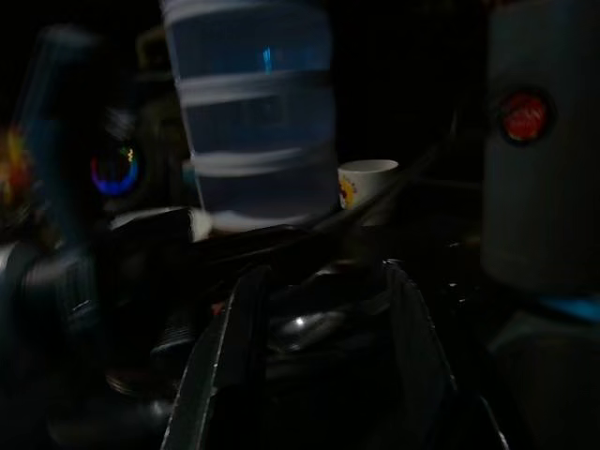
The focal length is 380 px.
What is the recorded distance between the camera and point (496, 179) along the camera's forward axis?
1.111ft

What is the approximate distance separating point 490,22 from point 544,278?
0.22m

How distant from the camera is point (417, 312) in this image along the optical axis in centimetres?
8.4

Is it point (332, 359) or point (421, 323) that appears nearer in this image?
point (421, 323)

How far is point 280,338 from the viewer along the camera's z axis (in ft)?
0.99

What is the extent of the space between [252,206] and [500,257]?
32.7 cm

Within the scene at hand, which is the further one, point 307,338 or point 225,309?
point 307,338

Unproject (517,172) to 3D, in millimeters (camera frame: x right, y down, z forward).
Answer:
(185, -38, 318)

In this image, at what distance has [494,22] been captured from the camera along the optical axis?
31.0 cm

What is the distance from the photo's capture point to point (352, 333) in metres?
0.30

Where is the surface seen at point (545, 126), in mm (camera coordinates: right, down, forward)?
(190, -70, 291)

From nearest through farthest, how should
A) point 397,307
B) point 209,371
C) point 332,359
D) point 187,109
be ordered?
point 209,371, point 397,307, point 332,359, point 187,109

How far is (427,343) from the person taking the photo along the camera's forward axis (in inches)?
2.98

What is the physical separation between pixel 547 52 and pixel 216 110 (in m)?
0.39

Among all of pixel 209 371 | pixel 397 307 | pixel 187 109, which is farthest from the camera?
pixel 187 109

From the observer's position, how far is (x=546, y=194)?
0.31 meters

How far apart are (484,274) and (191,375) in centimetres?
37.6

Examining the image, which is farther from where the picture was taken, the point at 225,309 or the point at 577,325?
the point at 577,325

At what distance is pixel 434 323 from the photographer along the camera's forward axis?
0.08m

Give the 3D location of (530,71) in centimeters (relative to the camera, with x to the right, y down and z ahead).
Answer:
(17.8, -11.2, 29.1)

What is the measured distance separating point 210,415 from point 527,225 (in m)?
0.34

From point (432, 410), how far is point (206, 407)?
40 millimetres

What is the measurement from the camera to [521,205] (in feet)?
1.07
